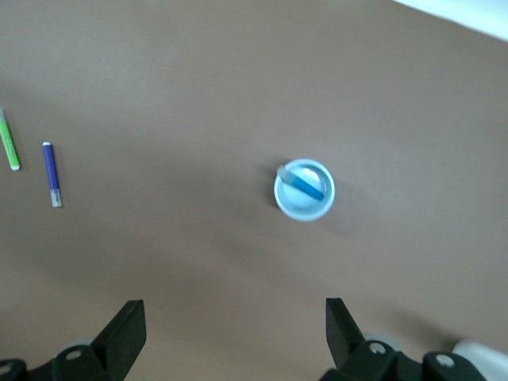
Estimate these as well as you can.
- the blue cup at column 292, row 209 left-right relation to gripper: right
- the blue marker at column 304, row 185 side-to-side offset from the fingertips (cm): right by 9.6
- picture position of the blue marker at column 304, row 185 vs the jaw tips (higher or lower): higher
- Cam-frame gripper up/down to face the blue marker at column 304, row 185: up
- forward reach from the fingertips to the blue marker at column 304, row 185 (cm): 36.3
